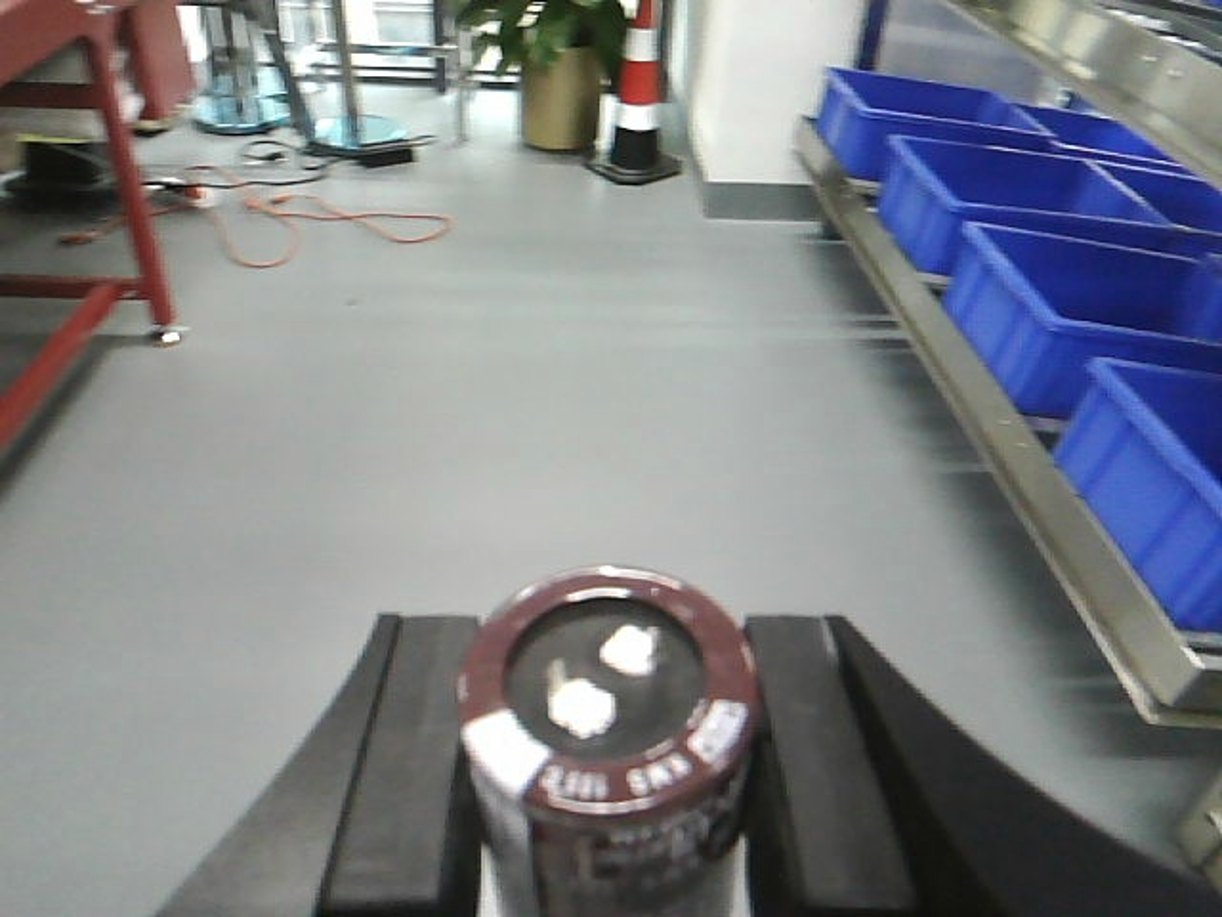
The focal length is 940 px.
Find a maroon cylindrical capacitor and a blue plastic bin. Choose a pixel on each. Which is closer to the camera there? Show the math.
Maroon cylindrical capacitor: pixel (608, 719), depth ≈ 10.2 cm
Blue plastic bin: pixel (1032, 316), depth ≈ 143.2 cm
Compare the depths: 10.2 < 143.2
Closer to the camera: maroon cylindrical capacitor
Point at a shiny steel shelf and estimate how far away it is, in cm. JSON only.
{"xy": [1100, 583], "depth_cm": 124.8}
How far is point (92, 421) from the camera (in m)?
1.90
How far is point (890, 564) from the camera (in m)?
1.66
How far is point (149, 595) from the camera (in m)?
1.54
